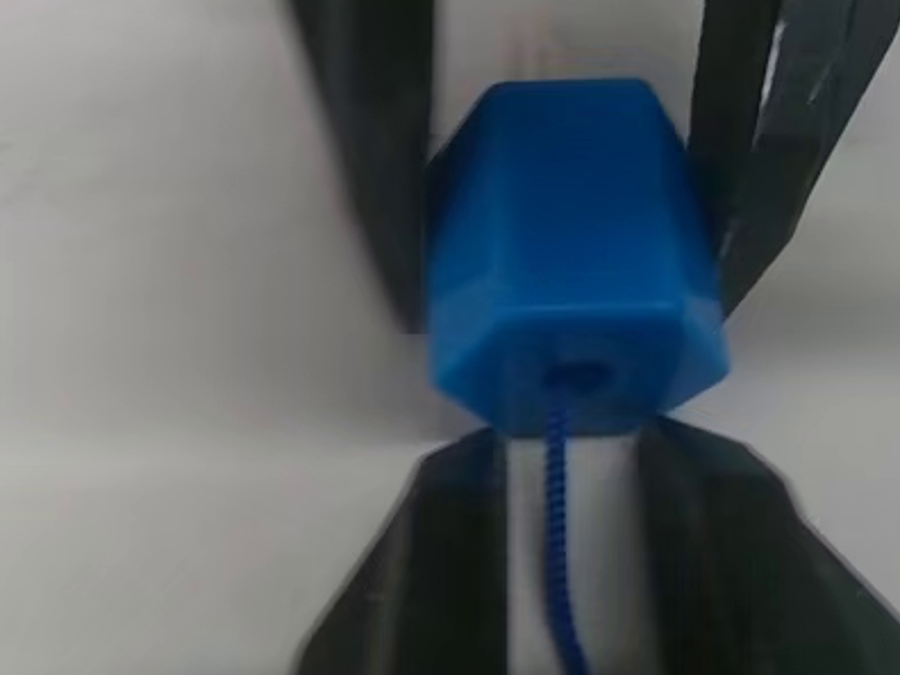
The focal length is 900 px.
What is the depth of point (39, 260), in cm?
11.9
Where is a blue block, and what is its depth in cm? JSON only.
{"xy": [571, 278], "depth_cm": 8.3}
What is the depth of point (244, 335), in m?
0.11
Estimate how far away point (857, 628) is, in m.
0.07
